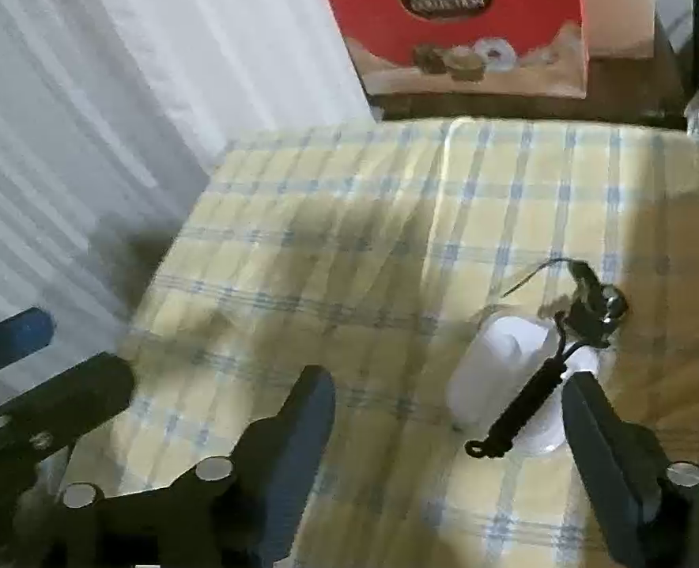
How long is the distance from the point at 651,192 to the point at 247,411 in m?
0.261

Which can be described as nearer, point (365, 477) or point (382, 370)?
point (365, 477)

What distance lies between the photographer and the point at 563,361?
0.615 feet

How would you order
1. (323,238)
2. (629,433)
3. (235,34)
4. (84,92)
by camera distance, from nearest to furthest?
(629,433)
(323,238)
(84,92)
(235,34)

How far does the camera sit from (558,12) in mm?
453

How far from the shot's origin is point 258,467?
0.082 metres

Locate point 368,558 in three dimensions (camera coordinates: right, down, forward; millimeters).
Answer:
(3, 123, 196)

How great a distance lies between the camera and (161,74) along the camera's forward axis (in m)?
0.356

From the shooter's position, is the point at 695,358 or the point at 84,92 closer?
the point at 695,358

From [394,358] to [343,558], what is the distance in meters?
0.104

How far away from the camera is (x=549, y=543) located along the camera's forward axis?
169mm

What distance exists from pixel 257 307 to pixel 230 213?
99mm

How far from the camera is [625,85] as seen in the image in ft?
1.715

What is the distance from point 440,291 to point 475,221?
50 millimetres

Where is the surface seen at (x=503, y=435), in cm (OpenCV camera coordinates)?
(5.9, 6.1, 18.0)

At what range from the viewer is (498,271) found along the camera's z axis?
0.251 meters

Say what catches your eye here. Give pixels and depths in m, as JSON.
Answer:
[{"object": "black strap", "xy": [527, 403], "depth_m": 0.182}, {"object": "yellow-and-blue checked tablecloth", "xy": [379, 231], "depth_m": 0.297}]

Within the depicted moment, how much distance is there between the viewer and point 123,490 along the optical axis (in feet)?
0.875
